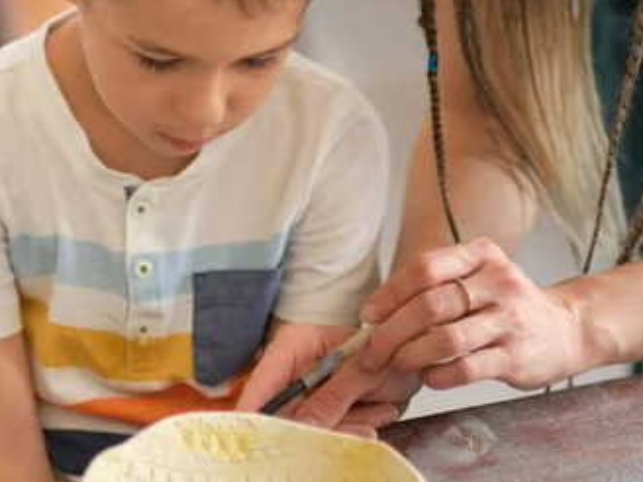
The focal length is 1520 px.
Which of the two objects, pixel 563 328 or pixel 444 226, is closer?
pixel 563 328

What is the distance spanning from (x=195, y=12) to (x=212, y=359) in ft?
1.13

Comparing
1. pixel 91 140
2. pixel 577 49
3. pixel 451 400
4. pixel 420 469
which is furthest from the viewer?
pixel 451 400

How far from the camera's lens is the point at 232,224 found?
50.5 inches

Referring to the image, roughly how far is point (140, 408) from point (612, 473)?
1.48 feet

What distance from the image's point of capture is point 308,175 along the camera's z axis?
4.21 feet

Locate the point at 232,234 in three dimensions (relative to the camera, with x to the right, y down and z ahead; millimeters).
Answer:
(-76, -6, 1284)

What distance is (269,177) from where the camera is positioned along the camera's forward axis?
1.29m

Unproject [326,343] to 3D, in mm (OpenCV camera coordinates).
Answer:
(4, 84, 1237)

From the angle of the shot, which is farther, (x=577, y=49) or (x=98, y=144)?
(x=577, y=49)

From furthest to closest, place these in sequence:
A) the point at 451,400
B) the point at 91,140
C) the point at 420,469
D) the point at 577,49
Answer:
1. the point at 451,400
2. the point at 577,49
3. the point at 91,140
4. the point at 420,469

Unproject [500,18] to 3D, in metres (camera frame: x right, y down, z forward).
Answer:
(0.17, -0.21, 1.46)

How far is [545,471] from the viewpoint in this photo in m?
1.02

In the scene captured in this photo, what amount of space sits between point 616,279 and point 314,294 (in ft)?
0.84

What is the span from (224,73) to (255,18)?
5 cm

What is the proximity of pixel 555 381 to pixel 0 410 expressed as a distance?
0.45m

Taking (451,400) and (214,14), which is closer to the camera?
(214,14)

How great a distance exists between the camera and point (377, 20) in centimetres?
368

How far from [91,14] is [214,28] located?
0.39ft

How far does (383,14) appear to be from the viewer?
3.71 m

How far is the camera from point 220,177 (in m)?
1.28

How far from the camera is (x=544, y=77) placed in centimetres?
146

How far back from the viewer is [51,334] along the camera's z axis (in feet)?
4.19
